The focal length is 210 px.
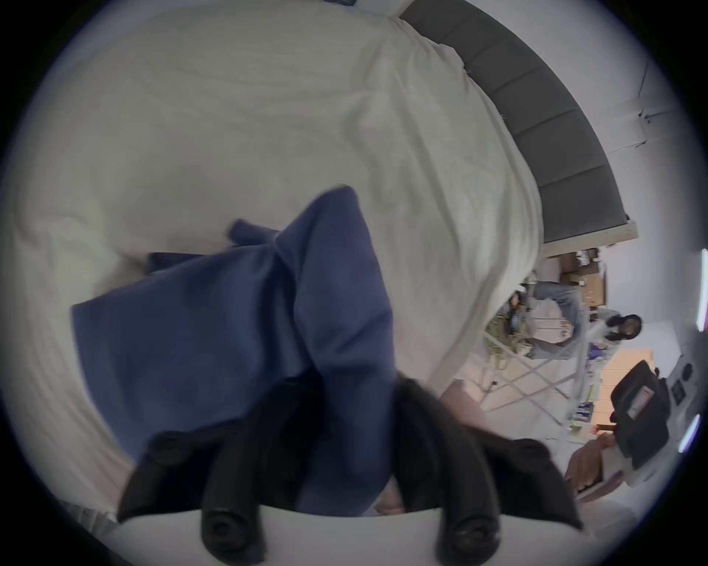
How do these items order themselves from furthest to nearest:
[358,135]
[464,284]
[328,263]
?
[464,284] → [358,135] → [328,263]

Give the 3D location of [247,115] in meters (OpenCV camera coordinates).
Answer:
(-0.098, -0.155, 0.135)

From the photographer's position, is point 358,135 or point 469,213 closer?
point 358,135

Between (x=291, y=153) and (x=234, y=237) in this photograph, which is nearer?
(x=234, y=237)

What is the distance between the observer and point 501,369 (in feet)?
3.50

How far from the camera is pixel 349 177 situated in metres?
0.18

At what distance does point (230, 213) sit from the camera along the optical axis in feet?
0.43

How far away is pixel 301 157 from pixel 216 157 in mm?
73

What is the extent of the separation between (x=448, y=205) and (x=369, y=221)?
12.9 centimetres

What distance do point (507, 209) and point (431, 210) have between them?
0.795ft

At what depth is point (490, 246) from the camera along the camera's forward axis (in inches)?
11.09

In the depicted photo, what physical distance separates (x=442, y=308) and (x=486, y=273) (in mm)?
118

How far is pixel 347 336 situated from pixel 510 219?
0.43 m

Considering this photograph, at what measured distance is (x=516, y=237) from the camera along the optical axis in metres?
0.34

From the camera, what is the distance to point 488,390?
102.7 cm

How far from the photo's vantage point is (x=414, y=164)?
21.9cm

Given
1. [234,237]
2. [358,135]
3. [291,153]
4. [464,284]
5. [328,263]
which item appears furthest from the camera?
[464,284]

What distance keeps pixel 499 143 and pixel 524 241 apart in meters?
0.25

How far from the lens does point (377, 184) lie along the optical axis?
0.19 m

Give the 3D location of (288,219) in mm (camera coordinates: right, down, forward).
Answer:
(-50, -49, 150)

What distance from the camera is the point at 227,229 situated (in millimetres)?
129

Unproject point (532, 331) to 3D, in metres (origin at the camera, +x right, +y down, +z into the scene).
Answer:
(1.390, 0.368, 1.216)

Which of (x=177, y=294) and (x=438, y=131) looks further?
(x=438, y=131)
